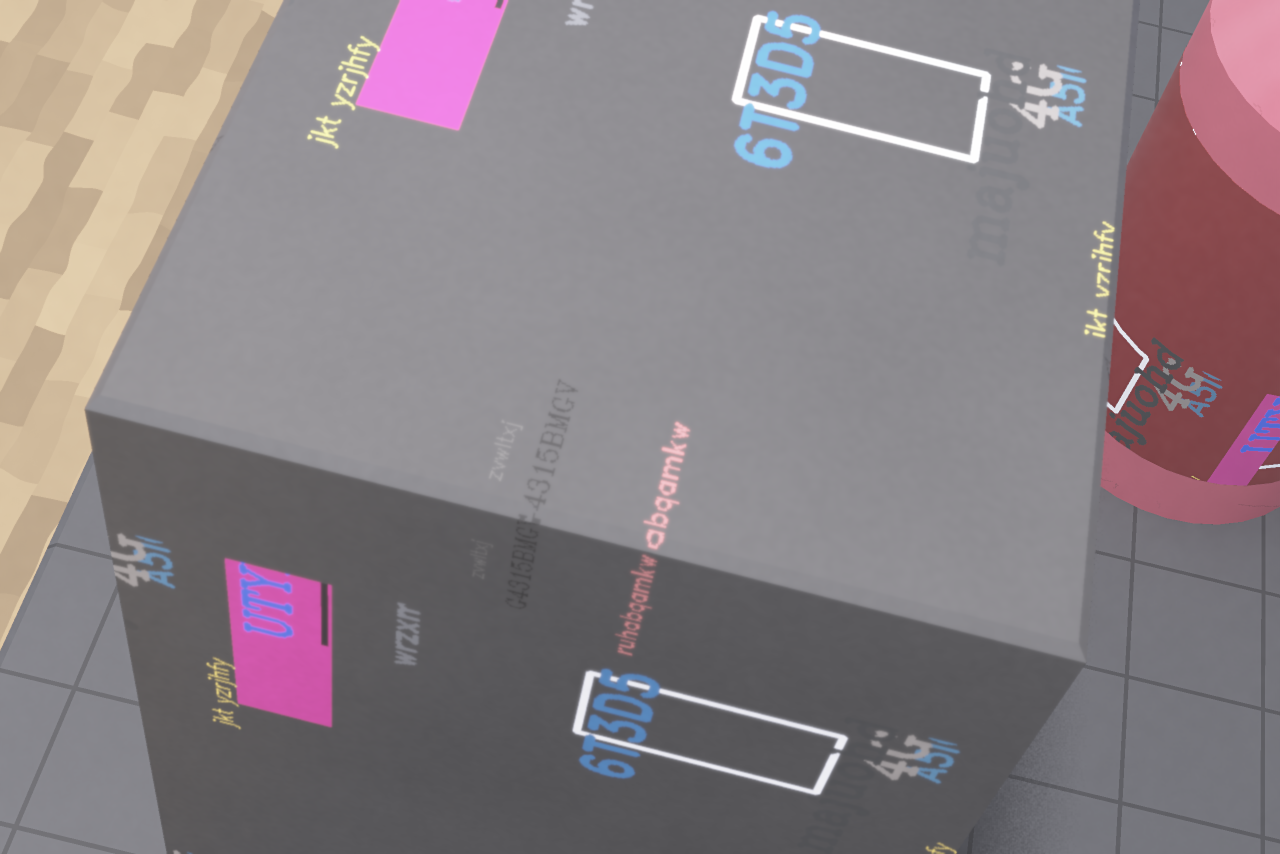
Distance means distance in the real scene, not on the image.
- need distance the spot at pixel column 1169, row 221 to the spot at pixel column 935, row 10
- 0.210 m
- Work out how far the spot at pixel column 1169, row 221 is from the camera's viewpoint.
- 0.347 m
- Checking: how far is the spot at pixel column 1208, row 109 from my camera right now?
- 0.329 m
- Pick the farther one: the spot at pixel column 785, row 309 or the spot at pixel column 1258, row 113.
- The spot at pixel column 1258, row 113
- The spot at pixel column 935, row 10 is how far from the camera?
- 0.150 m
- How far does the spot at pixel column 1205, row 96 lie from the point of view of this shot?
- 0.329 m
